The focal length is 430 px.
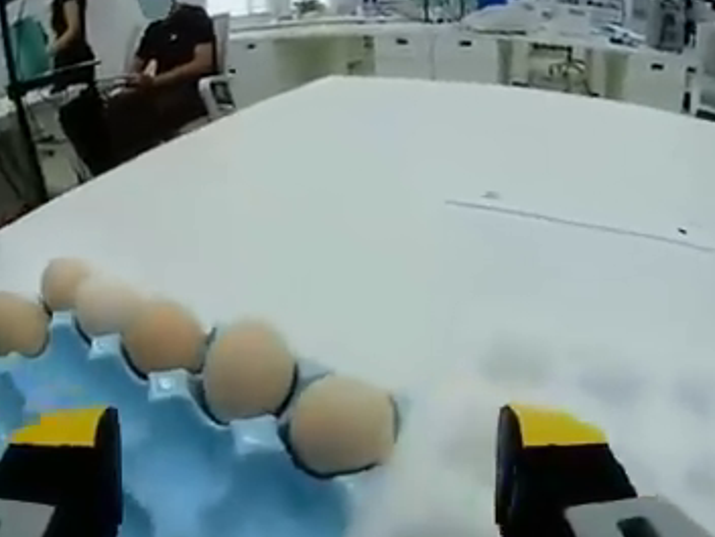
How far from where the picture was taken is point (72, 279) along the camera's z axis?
8.80 inches

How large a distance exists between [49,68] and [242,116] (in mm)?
1174

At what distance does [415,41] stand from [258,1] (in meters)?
4.19

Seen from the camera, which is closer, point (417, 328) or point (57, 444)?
point (57, 444)

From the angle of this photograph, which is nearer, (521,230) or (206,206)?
(521,230)

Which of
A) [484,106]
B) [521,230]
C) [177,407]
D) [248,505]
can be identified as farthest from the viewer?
[484,106]

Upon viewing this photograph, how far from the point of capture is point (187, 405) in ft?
0.55

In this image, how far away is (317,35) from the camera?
111.33 inches

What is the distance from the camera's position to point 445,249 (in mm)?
329

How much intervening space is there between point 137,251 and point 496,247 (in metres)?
0.30

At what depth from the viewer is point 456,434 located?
16.2 centimetres

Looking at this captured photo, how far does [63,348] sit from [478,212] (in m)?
0.34

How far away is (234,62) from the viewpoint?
2.81 metres

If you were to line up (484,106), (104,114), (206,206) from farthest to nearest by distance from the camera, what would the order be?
(104,114), (484,106), (206,206)

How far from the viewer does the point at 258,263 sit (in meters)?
0.32

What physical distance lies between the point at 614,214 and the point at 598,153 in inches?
7.18

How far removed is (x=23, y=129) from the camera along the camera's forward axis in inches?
49.49

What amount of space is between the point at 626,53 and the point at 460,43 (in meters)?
1.02

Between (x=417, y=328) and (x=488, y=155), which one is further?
(x=488, y=155)

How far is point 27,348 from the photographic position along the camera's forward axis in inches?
7.44

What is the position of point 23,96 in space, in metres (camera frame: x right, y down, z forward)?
(-1.283, -0.631, 1.182)

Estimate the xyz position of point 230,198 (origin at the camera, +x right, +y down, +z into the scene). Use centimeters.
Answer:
(-13.1, -7.1, 42.5)

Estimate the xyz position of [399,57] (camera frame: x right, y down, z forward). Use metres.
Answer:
(0.284, -1.284, 2.415)
